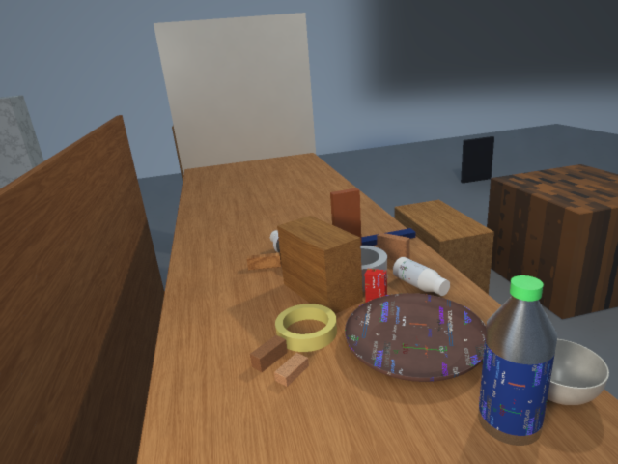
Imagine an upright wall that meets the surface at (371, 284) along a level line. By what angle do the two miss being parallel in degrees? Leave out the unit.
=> 0
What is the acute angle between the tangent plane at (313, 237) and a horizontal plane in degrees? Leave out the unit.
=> 0
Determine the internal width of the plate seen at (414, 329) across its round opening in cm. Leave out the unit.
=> 21.2
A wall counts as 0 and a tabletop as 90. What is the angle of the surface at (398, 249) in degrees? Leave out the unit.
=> 0
